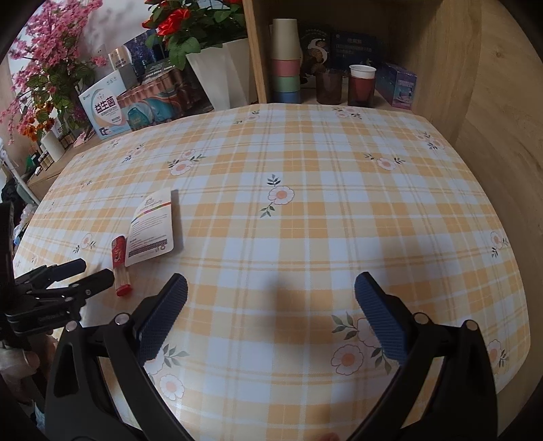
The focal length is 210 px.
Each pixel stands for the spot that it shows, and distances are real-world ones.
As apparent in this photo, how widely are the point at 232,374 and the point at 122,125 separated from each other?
31.90 inches

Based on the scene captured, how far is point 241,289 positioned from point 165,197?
0.16 meters

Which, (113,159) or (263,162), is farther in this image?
(113,159)

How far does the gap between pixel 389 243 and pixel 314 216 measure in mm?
87

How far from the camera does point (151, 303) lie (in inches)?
3.02

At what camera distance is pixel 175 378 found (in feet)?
0.43

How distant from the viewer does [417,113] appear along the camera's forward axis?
41.7 centimetres

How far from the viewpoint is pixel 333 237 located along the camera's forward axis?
207mm

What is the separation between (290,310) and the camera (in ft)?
0.55

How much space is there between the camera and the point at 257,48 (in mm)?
320

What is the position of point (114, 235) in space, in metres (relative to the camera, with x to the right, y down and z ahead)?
(-0.229, 0.026, 0.239)

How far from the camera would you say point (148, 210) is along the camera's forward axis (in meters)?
0.24

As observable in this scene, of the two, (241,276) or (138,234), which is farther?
(138,234)

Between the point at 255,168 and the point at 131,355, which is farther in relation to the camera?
the point at 255,168

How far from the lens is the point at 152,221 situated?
228 mm

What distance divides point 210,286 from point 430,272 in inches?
8.84

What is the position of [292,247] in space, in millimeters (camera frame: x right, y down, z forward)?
(20, 30, 204)

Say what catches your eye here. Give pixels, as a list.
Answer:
- wooden shelf (441, 68)
